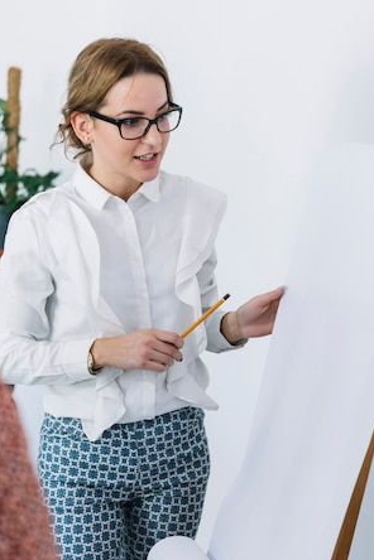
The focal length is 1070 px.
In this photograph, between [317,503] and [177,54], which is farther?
[177,54]

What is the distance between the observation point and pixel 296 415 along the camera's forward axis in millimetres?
1409

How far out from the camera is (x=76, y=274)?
5.58 ft

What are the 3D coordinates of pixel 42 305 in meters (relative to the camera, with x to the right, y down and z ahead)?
(-0.23, 0.04, 1.72)

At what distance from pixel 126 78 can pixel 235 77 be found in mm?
846

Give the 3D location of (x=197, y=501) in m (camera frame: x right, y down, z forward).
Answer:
(0.02, 0.37, 1.81)

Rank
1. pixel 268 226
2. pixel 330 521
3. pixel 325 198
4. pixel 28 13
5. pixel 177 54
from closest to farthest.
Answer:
pixel 330 521 → pixel 325 198 → pixel 268 226 → pixel 177 54 → pixel 28 13

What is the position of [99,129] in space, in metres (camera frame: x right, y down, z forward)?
(-0.14, -0.24, 1.71)

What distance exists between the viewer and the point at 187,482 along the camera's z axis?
1774mm

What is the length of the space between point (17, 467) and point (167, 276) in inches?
39.5

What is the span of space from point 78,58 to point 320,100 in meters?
0.55

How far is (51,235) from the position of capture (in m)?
1.71

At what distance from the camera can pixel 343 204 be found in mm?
1425

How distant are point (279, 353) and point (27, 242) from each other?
0.46 m

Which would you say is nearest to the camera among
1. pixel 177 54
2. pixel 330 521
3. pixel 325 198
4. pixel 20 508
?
pixel 20 508

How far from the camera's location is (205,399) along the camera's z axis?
1775 millimetres

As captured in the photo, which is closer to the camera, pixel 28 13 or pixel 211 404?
pixel 211 404

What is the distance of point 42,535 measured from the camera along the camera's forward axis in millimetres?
801

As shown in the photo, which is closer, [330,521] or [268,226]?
[330,521]

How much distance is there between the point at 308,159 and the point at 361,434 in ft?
3.32

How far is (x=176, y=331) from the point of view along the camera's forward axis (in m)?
1.79

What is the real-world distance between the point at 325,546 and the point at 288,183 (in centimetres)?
113

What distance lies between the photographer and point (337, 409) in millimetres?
1296
